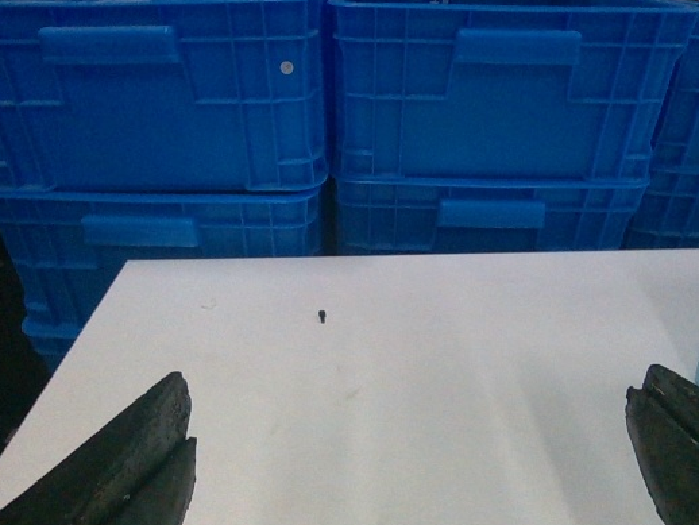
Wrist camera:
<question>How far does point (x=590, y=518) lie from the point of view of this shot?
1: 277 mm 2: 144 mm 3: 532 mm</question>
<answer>1</answer>
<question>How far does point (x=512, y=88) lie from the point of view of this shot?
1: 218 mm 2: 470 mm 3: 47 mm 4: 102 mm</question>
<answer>2</answer>
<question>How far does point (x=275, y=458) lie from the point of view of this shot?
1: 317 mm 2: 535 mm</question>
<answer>1</answer>
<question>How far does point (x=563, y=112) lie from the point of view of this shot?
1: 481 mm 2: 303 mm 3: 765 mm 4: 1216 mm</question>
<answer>1</answer>
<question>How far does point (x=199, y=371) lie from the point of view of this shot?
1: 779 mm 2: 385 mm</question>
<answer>2</answer>
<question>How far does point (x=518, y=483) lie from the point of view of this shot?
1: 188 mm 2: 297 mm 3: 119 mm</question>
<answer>2</answer>
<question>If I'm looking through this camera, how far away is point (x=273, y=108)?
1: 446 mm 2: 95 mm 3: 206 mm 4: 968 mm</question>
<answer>1</answer>
